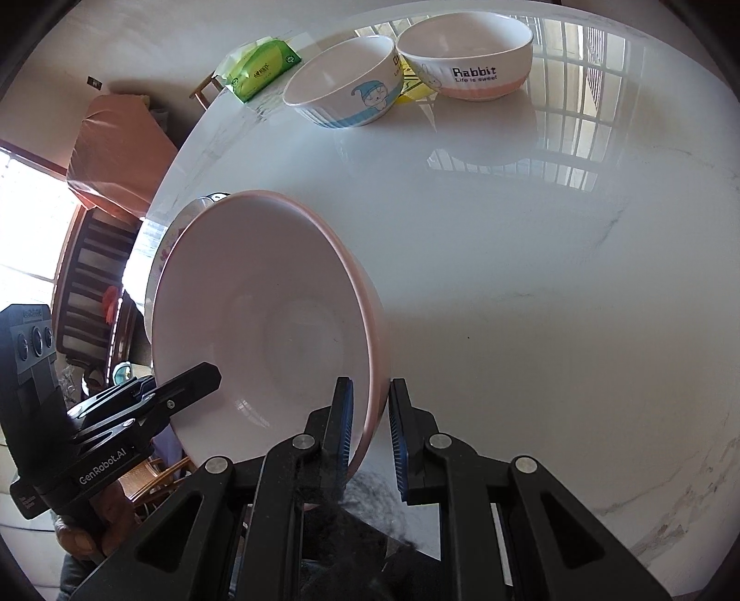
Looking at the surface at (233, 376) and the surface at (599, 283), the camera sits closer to the surface at (599, 283).
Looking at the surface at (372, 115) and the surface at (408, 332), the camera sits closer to the surface at (408, 332).
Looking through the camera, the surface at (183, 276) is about 0.153 metres away.
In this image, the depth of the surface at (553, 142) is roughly 0.145 metres.
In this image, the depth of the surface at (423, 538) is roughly 0.135 metres.
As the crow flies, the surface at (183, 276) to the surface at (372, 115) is 0.193 metres.
